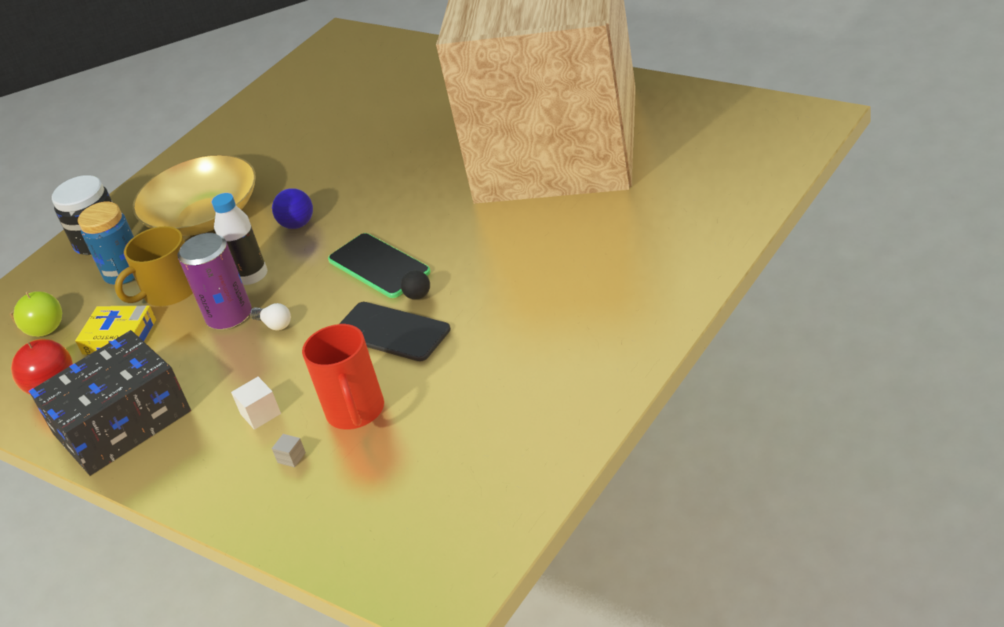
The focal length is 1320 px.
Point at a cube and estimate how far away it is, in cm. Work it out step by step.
Pixel: (256, 403)
Opposite edges: (245, 384), (267, 421)
Span in pixels = √((267 - 245)² + (421 - 384)²) = 43 px
True span ≈ 5.2 cm
Depth = focal length · true span / span in pixels = 1320 · 5.2 / 43 = 159.6 cm
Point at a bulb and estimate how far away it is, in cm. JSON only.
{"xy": [272, 316], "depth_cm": 175.6}
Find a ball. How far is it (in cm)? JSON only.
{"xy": [415, 284], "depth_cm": 175.0}
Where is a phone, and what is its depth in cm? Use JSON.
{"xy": [376, 263], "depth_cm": 184.2}
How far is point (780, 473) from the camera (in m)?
2.36
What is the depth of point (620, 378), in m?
1.59
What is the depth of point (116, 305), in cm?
189.2
